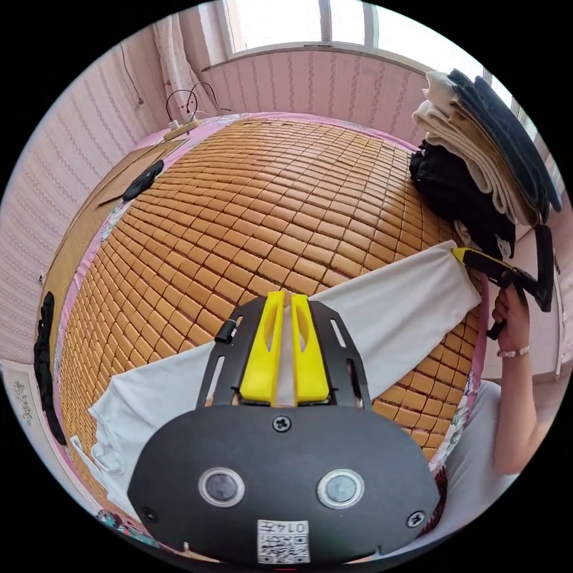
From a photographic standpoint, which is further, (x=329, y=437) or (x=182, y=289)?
(x=182, y=289)

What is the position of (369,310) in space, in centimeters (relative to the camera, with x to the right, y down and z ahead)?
(10.8, 2.5, 21.1)

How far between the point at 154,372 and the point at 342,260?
0.346 meters

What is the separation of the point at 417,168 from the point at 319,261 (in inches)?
13.05

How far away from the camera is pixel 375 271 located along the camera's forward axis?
0.734 ft

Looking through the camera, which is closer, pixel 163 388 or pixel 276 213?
pixel 163 388

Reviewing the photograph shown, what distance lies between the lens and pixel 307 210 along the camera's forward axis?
0.277m

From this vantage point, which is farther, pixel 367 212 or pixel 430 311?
pixel 367 212

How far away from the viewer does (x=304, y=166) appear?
1.069ft

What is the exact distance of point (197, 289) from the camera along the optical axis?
241mm

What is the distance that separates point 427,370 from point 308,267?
239 millimetres

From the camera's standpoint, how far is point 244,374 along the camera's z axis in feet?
0.220

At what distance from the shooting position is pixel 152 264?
0.866 feet

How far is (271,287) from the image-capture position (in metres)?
0.233

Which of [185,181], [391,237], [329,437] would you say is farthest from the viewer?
[185,181]

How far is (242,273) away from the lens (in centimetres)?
24.4

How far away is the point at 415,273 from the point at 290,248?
20.5 centimetres

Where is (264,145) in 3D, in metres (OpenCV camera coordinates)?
(-0.074, -0.429, 0.379)

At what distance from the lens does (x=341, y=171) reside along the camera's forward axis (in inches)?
12.50

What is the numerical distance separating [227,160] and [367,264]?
0.448m

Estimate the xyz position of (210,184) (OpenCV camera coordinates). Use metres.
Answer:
(-0.187, -0.257, 0.326)

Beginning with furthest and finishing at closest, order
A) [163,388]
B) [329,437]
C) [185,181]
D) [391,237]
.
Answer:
[185,181]
[391,237]
[163,388]
[329,437]

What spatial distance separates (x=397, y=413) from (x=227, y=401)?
24.0 centimetres
